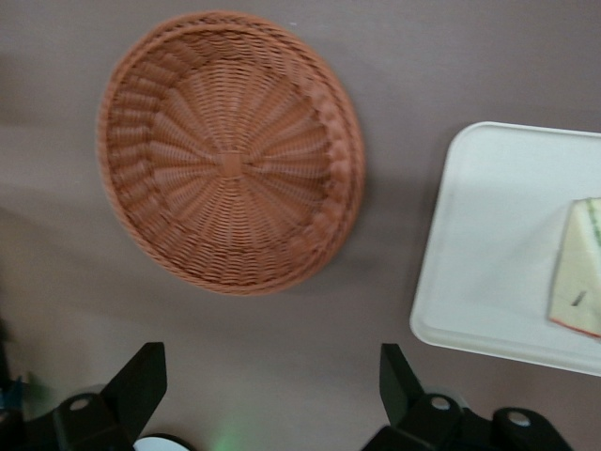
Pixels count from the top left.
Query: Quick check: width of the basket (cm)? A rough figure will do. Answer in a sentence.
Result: That'd be about 29 cm.
